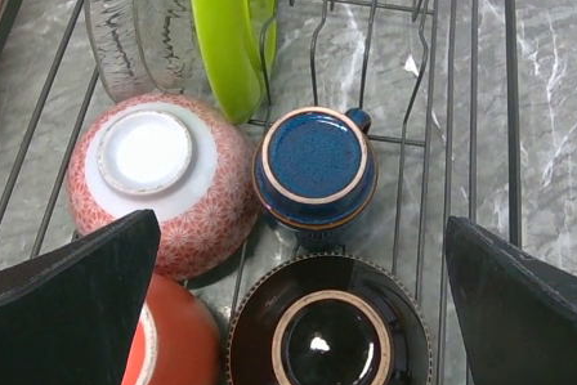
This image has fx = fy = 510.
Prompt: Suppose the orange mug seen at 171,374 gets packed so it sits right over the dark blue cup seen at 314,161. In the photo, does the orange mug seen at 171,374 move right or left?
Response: right

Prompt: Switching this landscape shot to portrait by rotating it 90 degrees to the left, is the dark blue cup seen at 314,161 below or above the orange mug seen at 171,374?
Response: above

